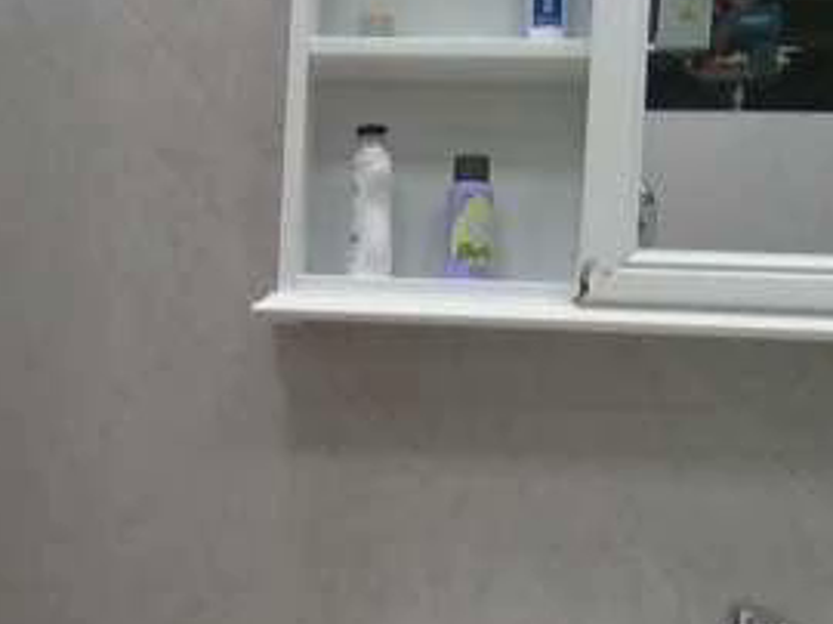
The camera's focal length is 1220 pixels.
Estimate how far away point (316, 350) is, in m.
1.229
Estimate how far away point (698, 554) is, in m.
1.175
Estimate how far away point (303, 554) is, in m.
1.239
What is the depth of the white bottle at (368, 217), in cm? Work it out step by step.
Actual span ≈ 14.4 cm
Edge pixels: (368, 125), (368, 276)
Apparent span = 276 - 125 = 151 px
Distance = focal length · actual span / apparent span = 1220 · 14.4 / 151 = 116.3 cm
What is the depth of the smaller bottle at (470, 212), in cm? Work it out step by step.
Actual span ≈ 11.3 cm
Edge pixels: (470, 156), (470, 276)
Apparent span = 276 - 156 = 120 px
Distance = focal length · actual span / apparent span = 1220 · 11.3 / 120 = 114.9 cm
